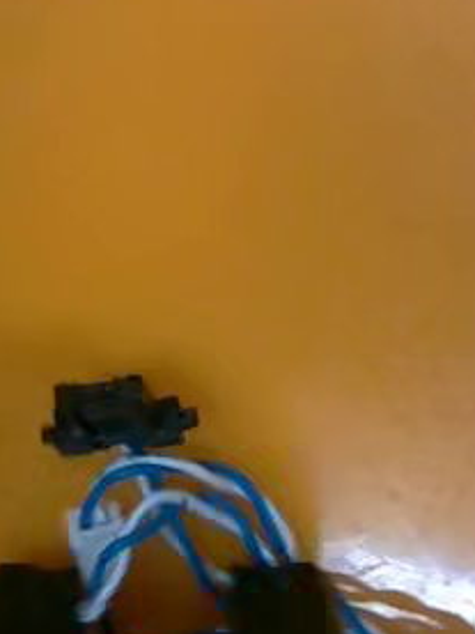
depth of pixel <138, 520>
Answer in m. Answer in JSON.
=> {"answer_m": 0.105}
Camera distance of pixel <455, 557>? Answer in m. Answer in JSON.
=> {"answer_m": 0.114}
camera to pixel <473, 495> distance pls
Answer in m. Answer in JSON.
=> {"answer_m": 0.110}
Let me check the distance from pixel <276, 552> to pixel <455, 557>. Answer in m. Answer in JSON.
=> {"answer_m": 0.021}
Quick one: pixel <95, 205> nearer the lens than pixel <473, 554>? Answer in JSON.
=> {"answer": true}
